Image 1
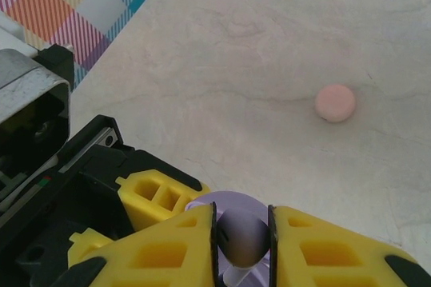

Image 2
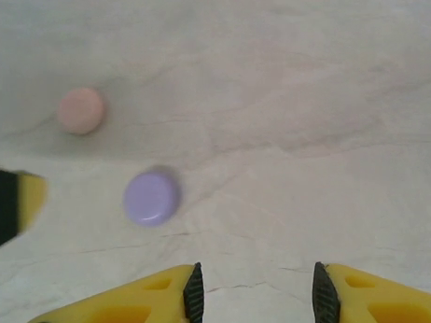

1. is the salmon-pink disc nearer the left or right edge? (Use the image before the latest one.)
Right
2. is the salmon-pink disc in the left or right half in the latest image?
Left
